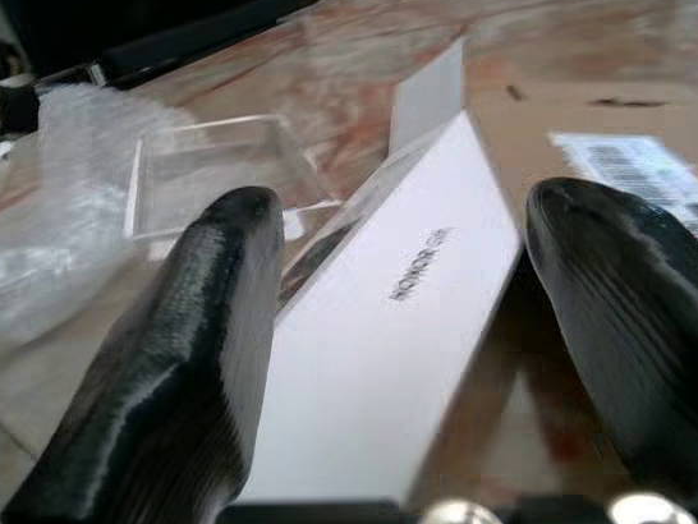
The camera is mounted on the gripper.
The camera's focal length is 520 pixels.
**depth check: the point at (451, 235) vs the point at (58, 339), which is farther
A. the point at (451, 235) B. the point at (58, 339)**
B

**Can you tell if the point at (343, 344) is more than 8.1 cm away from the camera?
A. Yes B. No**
A

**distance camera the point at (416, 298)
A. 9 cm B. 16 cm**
B

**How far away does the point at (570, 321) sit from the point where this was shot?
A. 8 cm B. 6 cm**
A

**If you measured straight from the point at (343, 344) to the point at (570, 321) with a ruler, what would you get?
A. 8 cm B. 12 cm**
A

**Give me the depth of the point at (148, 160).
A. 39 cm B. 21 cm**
A

